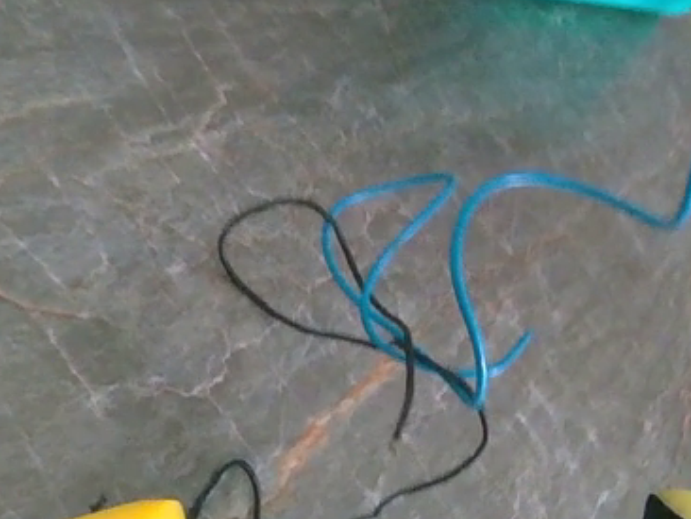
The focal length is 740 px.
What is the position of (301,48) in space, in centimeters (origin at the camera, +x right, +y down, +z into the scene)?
(-1.5, -7.1, 25.1)

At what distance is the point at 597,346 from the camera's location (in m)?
0.283

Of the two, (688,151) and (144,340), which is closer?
(144,340)

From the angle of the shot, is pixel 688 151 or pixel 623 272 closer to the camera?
pixel 623 272

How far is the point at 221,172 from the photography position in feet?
0.705

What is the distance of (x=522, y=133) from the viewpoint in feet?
1.004

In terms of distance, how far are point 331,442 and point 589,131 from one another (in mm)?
210

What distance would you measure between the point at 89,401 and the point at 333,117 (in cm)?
12.1

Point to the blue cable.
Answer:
(463, 299)

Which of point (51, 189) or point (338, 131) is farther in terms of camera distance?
point (338, 131)

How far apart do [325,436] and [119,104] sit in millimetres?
105

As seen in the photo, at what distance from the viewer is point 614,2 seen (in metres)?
0.378

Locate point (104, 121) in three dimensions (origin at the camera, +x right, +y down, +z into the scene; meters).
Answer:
(-0.063, -0.036, 0.200)

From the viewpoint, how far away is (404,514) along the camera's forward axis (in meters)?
0.208

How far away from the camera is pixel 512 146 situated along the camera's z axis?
298mm

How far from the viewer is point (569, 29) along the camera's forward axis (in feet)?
1.184

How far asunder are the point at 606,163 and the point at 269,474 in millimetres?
226

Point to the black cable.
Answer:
(229, 267)

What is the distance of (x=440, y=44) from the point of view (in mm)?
296
